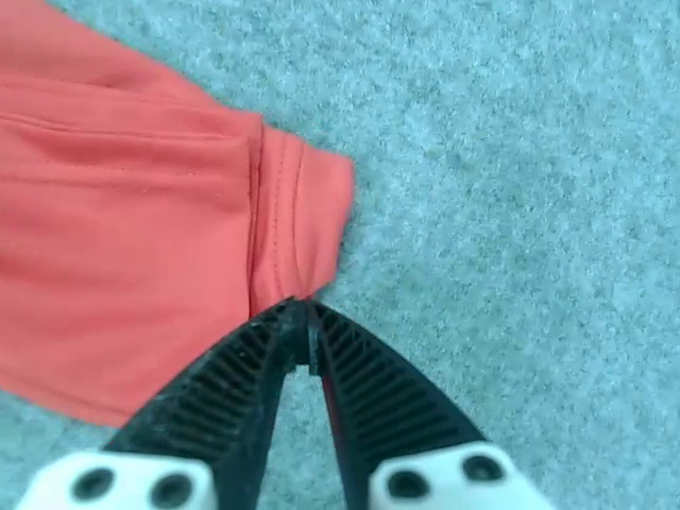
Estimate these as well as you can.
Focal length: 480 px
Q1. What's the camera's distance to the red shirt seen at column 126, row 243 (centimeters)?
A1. I'd say 15.5 cm.

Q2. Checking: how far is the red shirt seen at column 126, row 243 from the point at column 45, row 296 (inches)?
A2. Best guess: 1.2 in.

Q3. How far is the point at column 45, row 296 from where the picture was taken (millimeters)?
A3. 153 mm from the camera.

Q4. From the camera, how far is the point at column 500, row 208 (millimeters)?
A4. About 216 mm from the camera.

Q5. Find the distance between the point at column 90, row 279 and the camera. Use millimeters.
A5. The depth is 154 mm.

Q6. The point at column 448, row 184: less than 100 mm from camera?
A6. No

